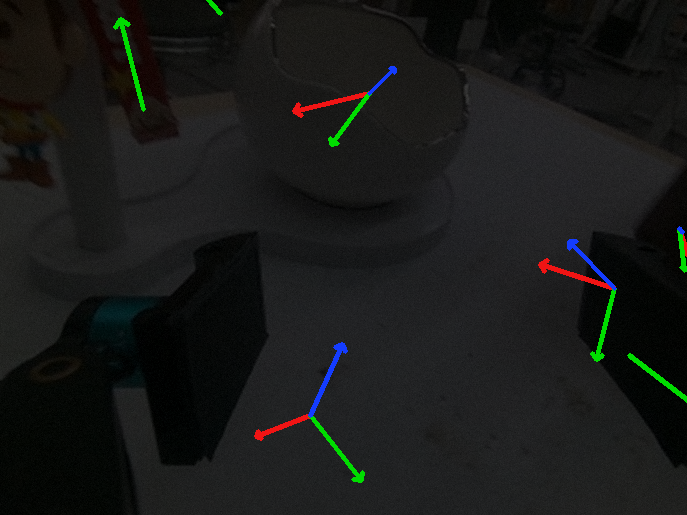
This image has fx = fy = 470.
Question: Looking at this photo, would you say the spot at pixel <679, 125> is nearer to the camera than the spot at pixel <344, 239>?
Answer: no

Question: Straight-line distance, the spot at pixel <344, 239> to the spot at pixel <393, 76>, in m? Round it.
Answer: about 0.13 metres

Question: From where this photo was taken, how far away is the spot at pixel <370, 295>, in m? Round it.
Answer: about 0.24 metres

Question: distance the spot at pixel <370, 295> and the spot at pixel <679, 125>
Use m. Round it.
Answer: about 3.24 metres

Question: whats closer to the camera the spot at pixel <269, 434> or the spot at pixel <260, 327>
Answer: the spot at pixel <260, 327>

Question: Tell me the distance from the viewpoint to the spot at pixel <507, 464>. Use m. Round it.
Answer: about 0.18 metres

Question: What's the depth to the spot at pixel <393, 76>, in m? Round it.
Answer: about 0.31 metres

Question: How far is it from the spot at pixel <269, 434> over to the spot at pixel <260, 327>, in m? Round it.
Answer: about 0.09 metres

